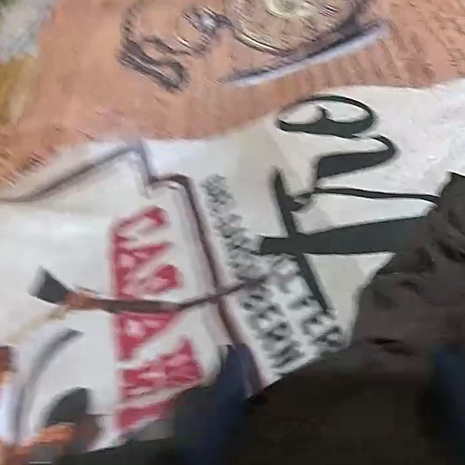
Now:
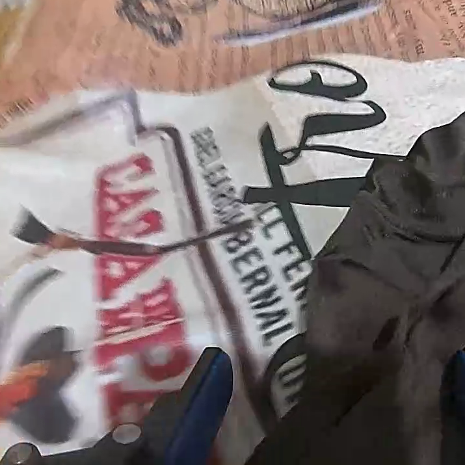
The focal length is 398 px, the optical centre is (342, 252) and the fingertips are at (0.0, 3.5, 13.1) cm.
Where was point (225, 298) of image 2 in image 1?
[246, 356]
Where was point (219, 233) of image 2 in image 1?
[236, 288]
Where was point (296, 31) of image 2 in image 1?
[301, 66]
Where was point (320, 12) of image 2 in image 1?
[324, 43]
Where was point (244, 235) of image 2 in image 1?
[261, 290]
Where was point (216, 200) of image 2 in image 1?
[231, 252]
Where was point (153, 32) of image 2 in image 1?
[157, 78]
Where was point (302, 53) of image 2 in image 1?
[308, 89]
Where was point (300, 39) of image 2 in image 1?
[306, 74]
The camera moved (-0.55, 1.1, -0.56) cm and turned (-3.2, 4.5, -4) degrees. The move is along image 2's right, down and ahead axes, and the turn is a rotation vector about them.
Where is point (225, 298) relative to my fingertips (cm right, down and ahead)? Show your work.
Match in image 1: (246, 356)
Lens distortion: too large to triangulate
Estimated depth ≈ 15.3 cm
Right of the camera = (x − centre x) × depth / focal length = (225 − 342) × 15.3 / 398 = -4.5 cm
Down from the camera = (y − centre y) × depth / focal length = (298 − 252) × 15.3 / 398 = 1.8 cm
From the fingertips = (right, down, depth) − fingertips = (-4.5, 1.8, 15.3) − (0.0, 3.5, 13.1) = (-4.5, -1.7, 2.2) cm
Between the fingers? no
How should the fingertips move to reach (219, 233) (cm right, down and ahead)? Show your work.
Match in image 1: (236, 288)
Lens distortion: small
Without the rotation = (236, 288) rotated by (3.2, -4.5, 4) degrees = (201, 258)
Shift in y = 258 − 233 = 25 px
Pixels from centre = 258 − 252 = 6 px
Depth = (focal length × move down − pixels from centre × move ahead) / shift = (398 × 1.1 − 6 × (-0.56)) / 25 = (437.8 − (-3.36)) / 25 = 441.16 / 25 = 17.6 cm
Right of the camera ≈ -5.6 cm
Down from the camera ≈ -0.9 cm
From the fingertips = (right, down, depth) − fingertips = (-5.6, -0.9, 17.6) − (0.0, 3.5, 13.1) = (-5.6, -4.4, 4.5) cm
Between the fingers? no
